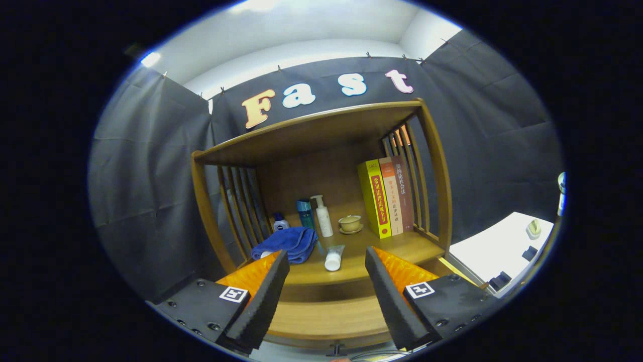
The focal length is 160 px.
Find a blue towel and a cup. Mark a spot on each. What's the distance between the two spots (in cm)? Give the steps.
Blue towel: pixel (286, 242), depth: about 44.9 cm
Cup: pixel (350, 222), depth: about 56.0 cm
Gap in the image plane: about 20.5 cm
Depth gap = 56.0 - 44.9 = 11.1 cm
Total distance = sqrt(gap in the image plane^2 + depth gap^2) = sqrt(20.5^2 + 11.1^2) = 23.3 cm
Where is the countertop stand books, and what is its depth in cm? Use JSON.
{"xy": [386, 196], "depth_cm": 46.1}
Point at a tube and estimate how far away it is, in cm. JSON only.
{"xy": [333, 258], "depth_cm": 36.1}
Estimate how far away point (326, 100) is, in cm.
91.2
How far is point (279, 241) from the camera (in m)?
0.453
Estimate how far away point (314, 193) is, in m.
0.649
